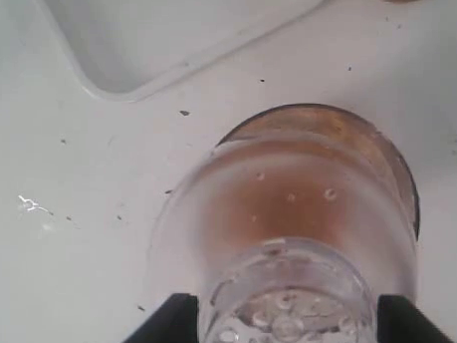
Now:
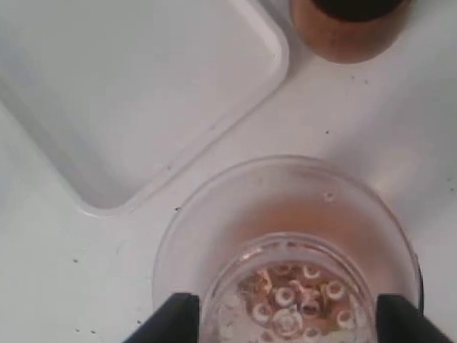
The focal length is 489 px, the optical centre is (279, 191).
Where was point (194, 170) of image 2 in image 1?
[209, 74]
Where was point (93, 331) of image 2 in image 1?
[68, 217]
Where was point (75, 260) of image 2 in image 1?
[63, 140]
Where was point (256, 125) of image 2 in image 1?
[282, 43]
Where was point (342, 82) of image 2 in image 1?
[377, 20]
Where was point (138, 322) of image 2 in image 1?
[119, 216]
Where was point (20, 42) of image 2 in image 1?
out of view
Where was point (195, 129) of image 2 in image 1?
[220, 32]
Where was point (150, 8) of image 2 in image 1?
out of view
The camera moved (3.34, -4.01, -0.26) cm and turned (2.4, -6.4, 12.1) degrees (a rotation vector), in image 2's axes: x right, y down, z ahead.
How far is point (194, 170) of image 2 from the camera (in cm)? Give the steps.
Same point in image 1: (209, 74)
Lens distortion: small
With the camera's turn undone = (209, 74) rotated by (-2.4, 6.4, -12.1) degrees = (244, 108)
Parallax in y = 108 − 170 = -62 px
Pixels from centre = 108 − 191 = -83 px
Depth = (focal length × move down − pixels from centre × move ahead) ÷ parallax = (489 × (-4.01) − (-83) × (-0.26)) ÷ (-62) = (-1960.89 − 21.58) ÷ (-62) = -1982.47 ÷ (-62) = 32.0 cm
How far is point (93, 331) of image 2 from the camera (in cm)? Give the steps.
Same point in image 1: (68, 217)
Lens distortion: small
With the camera's turn undone = (68, 217) rotated by (-2.4, 6.4, -12.1) degrees = (141, 273)
Parallax in y = 273 − 331 = -58 px
Pixels from centre = 273 − 191 = 82 px
Depth = (focal length × move down − pixels from centre × move ahead) ÷ parallax = (489 × (-4.01) − 82 × (-0.26)) ÷ (-58) = (-1960.89 − (-21.32)) ÷ (-58) = -1939.57 ÷ (-58) = 33.4 cm
